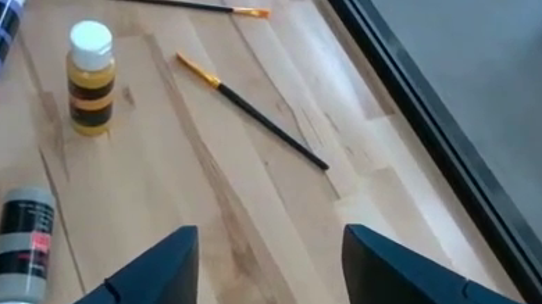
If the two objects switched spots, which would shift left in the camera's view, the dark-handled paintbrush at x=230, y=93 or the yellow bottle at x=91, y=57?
the dark-handled paintbrush

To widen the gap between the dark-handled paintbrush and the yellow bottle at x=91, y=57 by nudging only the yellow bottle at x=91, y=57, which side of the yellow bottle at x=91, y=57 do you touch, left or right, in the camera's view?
right

